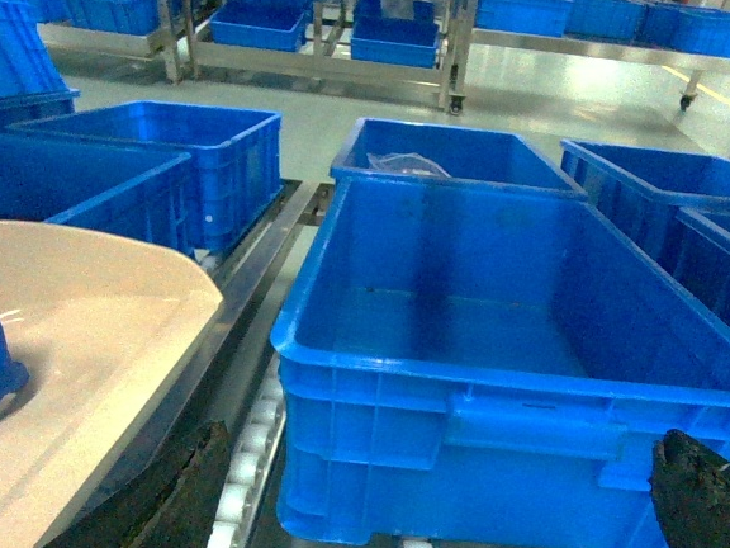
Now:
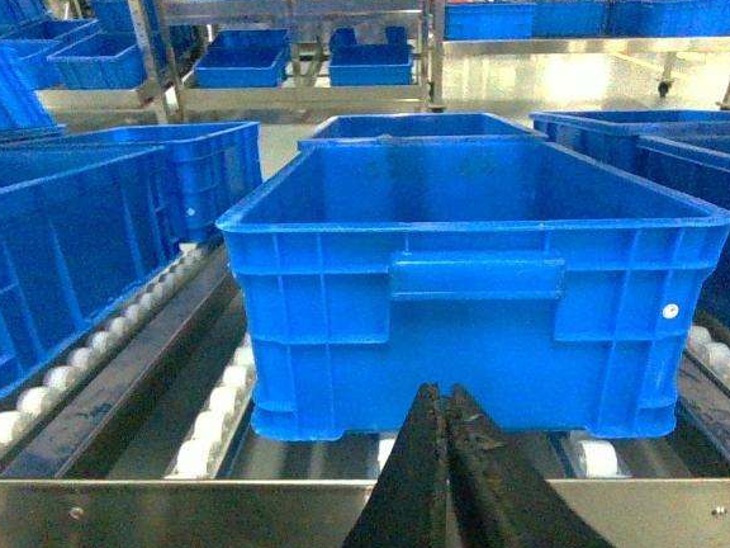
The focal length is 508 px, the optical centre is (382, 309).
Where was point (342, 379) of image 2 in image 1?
[378, 493]
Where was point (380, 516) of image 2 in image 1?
on the gripper
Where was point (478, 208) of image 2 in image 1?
[506, 258]
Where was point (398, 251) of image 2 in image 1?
[459, 394]
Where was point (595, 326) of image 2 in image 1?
[639, 477]
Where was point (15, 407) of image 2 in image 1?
hidden
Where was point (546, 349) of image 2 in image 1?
[587, 490]
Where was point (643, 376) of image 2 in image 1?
hidden
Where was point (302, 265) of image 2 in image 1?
[357, 394]
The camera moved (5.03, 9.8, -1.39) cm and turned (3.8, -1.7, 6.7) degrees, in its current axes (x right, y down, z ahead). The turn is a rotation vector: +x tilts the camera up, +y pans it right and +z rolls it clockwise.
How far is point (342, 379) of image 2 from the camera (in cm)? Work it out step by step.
In image 1: (378, 493)
Lens distortion: small
Corrected for the turn = (378, 493) rotated by (-3.8, 1.7, -6.7) degrees = (417, 530)
Disparity in y = 530 - 379 = 151 px
Pixels from centre = 530 - 309 = 221 px
Depth = (focal length * move down - pixels from centre * move ahead) / disparity = (508 * 9.8 - 221 * (-1.39)) / 151 = (4978.4 - (-307.19)) / 151 = 5285.59 / 151 = 35.0 cm
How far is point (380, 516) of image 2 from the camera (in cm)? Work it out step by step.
In image 1: it moves with the camera, so can't triangulate
Depth by eye: about 7.0 cm
